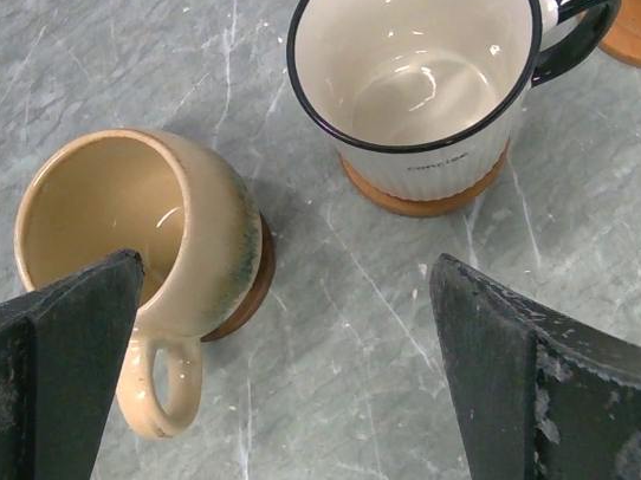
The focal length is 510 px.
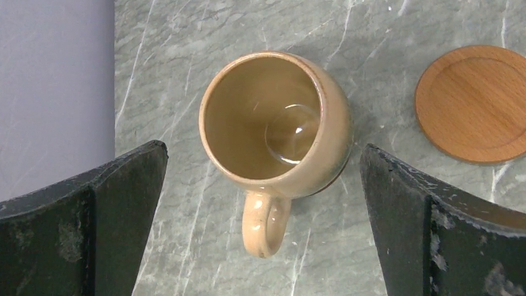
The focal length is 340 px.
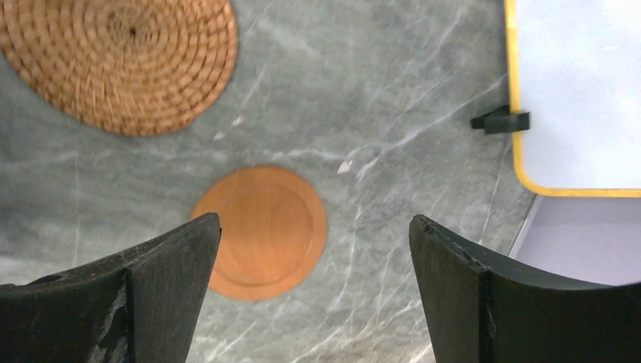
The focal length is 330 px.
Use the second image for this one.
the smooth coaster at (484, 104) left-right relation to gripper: right
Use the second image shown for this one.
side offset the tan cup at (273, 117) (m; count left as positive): -0.004
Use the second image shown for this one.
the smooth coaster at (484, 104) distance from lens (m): 0.250
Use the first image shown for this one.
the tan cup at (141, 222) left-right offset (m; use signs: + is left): 0.083
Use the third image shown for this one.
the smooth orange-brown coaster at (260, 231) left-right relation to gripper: left
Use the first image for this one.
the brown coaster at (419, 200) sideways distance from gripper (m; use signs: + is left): -0.060
